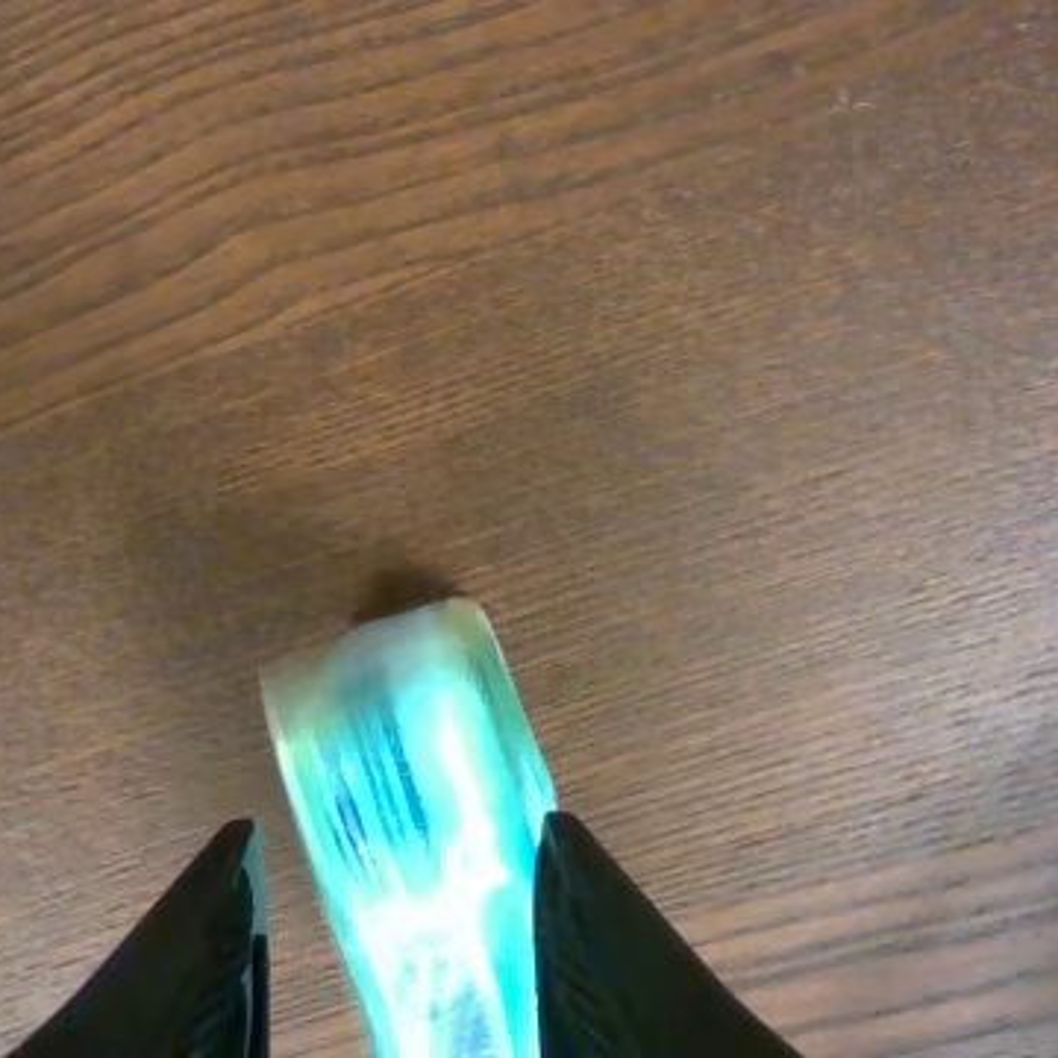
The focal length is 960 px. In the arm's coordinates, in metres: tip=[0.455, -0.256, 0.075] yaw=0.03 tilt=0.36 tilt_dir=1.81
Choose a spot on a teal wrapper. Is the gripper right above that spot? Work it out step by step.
Teal wrapper: pixel (415, 774)
Going straight down, the gripper lands at: (420, 767)
Offset right in the image ≈ -0.001 m
Offset up in the image ≈ -0.001 m
Image right, in the arm's axes = (cos(yaw), sin(yaw)) = (cos(0.03), sin(0.03)) = (1.000, 0.030)
Image up, in the arm's axes = (-sin(yaw), cos(yaw)) = (-0.030, 1.000)
Move = offset right × image right + offset up × image up = -0.001 × (1.000, 0.030) + (-0.001) × (-0.030, 1.000) = (-0.001, -0.001) m
New position = tip + move = (0.455, -0.256) + (-0.001, -0.001) = (0.454, -0.257) m
Length of the move = √((-0.001)² + (-0.001)²) = 0.001 m
Lined up (within 0.02 m)? 0.001 < 0.02, so yes
